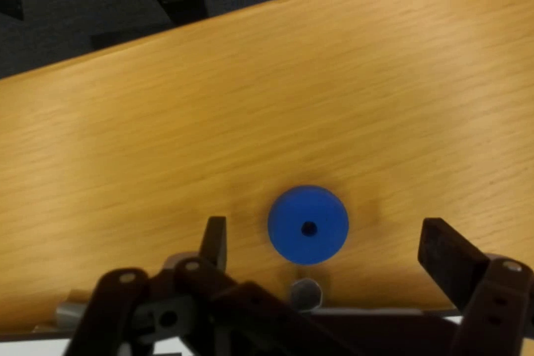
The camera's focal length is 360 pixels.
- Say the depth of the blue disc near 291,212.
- 17.0 centimeters
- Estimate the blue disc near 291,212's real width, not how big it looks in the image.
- 3.8 centimeters
